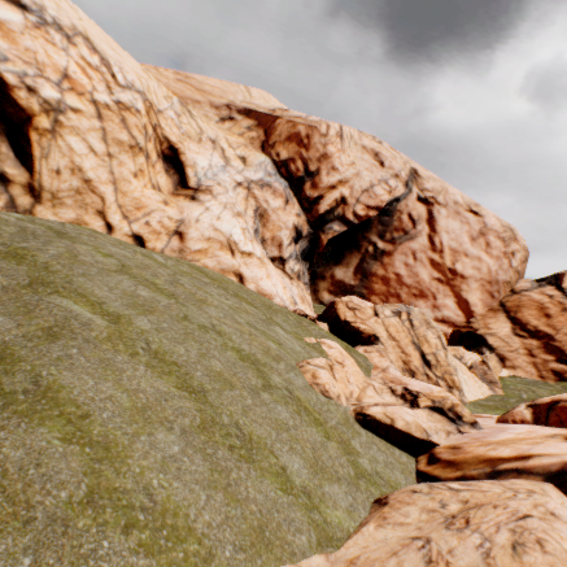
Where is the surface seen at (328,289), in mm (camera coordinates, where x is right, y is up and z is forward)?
(3915, -648, 34925)

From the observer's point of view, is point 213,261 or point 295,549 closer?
point 295,549

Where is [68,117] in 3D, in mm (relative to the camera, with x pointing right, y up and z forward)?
(-9419, 7202, 19756)

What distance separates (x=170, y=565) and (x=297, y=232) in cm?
2673

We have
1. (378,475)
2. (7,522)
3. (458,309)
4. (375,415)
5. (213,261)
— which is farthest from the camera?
(458,309)

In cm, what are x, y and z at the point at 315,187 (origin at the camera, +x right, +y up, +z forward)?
(257, 717, 3241)

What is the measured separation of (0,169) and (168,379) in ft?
44.4

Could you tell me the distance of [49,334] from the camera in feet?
32.6

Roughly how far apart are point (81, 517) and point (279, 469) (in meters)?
4.30

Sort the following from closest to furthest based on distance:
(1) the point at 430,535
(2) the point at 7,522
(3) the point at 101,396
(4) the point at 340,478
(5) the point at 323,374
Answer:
(2) the point at 7,522 < (1) the point at 430,535 < (3) the point at 101,396 < (4) the point at 340,478 < (5) the point at 323,374

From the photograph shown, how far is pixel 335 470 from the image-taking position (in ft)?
33.6

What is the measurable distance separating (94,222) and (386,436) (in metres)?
16.7

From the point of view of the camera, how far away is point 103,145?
2114 centimetres

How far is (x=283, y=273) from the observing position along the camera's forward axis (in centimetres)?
3039

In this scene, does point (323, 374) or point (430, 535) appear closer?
point (430, 535)

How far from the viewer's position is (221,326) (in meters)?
14.2

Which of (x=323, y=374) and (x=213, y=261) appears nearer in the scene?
(x=323, y=374)

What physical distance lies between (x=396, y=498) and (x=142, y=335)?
7754 millimetres

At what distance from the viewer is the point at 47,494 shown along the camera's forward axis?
20.5ft

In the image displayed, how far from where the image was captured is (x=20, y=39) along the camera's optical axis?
61.5 ft

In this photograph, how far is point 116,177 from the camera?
71.5ft

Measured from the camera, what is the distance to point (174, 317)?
13084 mm

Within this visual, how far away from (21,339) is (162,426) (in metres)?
3.86
